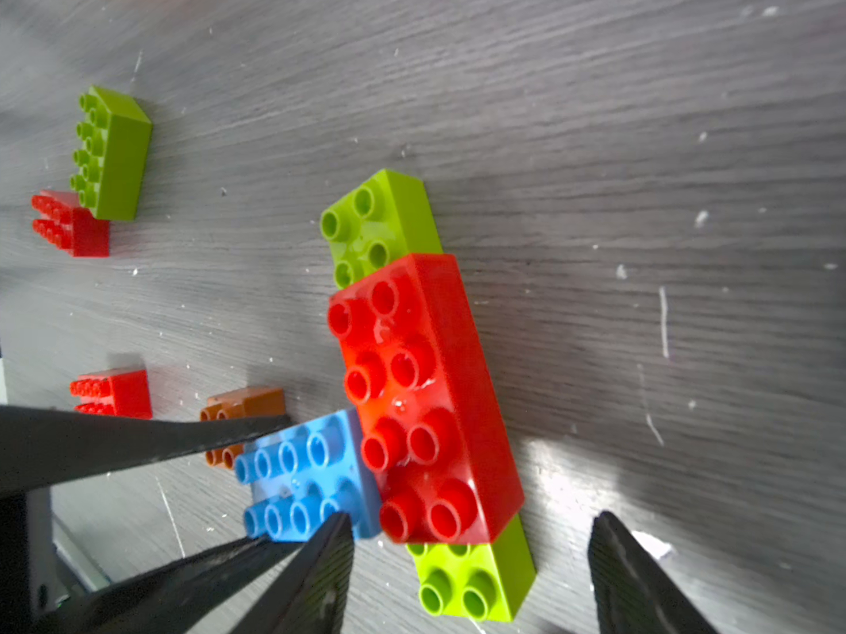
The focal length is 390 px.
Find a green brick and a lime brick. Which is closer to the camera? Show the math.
Green brick: pixel (116, 127), depth ≈ 22.0 cm
Lime brick: pixel (476, 580), depth ≈ 10.6 cm
Compare the depths: 10.6 < 22.0
Closer: lime brick
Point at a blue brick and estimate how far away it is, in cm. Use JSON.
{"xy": [304, 470], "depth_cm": 11.9}
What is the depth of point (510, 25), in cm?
11.3
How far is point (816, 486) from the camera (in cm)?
8.6
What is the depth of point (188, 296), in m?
0.23
